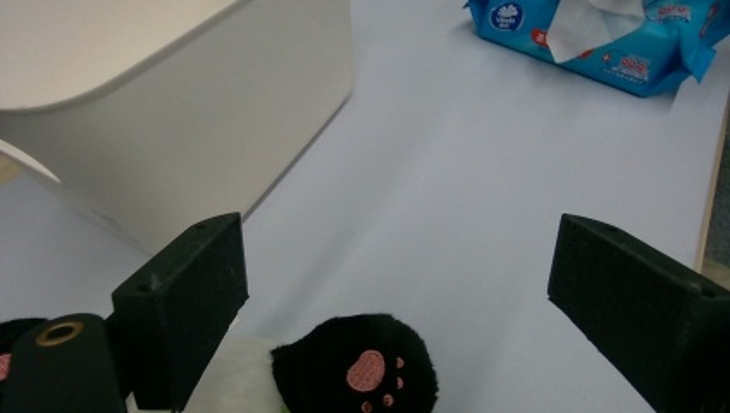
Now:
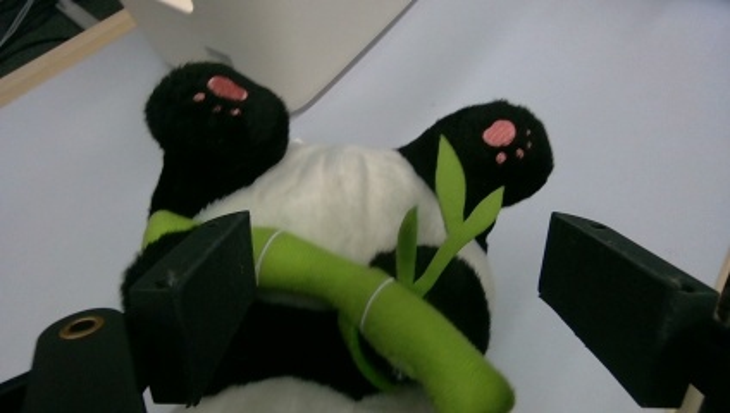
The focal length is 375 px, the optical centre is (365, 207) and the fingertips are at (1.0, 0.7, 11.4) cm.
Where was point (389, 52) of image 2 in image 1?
[311, 170]
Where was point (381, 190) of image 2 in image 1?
out of view
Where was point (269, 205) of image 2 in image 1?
out of view
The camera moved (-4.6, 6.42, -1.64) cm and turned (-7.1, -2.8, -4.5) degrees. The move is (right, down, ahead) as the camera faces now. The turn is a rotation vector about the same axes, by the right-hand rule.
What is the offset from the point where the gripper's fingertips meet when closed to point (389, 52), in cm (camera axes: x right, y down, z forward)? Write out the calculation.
In image 1: (311, 170)
Lens distortion: small
Without the rotation = (311, 170) rotated by (7.1, 2.8, 4.5) degrees = (334, 119)
Disparity in y = 119 − 52 = 67 px
Pixels from centre = 119 − 207 = -88 px
Depth = (focal length × move down − pixels from centre × move ahead) ÷ disparity = (375 × 6.42 − (-88) × (-1.64)) ÷ 67 = (2407.5 − 144.32) ÷ 67 = 2263.18 ÷ 67 = 33.8 cm
Right of the camera ≈ 2.3 cm
Down from the camera ≈ -14.1 cm
From the fingertips = (right, down, depth) − fingertips = (2.3, -14.1, 33.8) − (1.0, 0.7, 11.4) = (1.3, -14.8, 22.4) cm
If I closed now, would that point be between the fingertips? no
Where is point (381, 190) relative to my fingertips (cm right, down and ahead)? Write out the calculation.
In image 1: out of view, so can't triangulate
Depth ≈ 13.8 cm
Right of the camera = (x − centre x) × depth ÷ focal length = (381 − 365) × 13.8 ÷ 375 = 0.6 cm
Down from the camera = (y − centre y) × depth ÷ focal length = (190 − 207) × 13.8 ÷ 375 = -0.6 cm
From the fingertips = (right, down, depth) − fingertips = (0.6, -0.6, 13.8) − (1.0, 0.7, 11.4) = (-0.4, -1.3, 2.4) cm
If I closed now, would that point be between the fingertips? no
